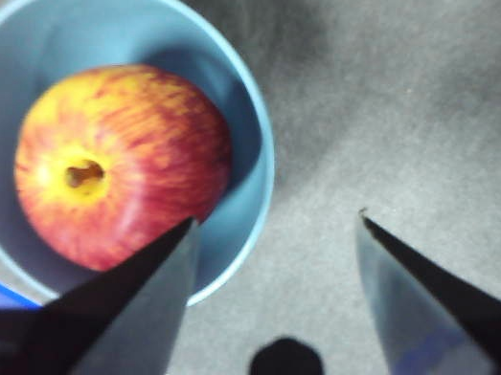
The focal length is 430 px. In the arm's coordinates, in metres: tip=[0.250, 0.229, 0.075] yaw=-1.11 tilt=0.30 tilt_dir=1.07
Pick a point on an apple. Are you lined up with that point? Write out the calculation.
Apple: pixel (121, 160)
Where the gripper would land: (304, 182)
Error right in the image ≈ -0.052 m
Error up in the image ≈ 0.019 m
Image right, in the arm's axes = (cos(yaw), sin(yaw)) = (cos(-1.11), sin(-1.11)) = (0.445, -0.896)
Image up, in the arm's axes = (-sin(yaw), cos(yaw)) = (0.896, 0.445)
Move = error right · image right + error up · image up = -0.052 · (0.445, -0.896) + 0.019 · (0.896, 0.445) = (-0.006, 0.055) m
Goal = tip + move = (0.250, 0.229) + (-0.006, 0.055) = (0.244, 0.284) m
Length of the move = √((-0.006)² + 0.055²) = 0.055 m
Lined up (within 0.02 m)? 0.055 ≥ 0.02, so no
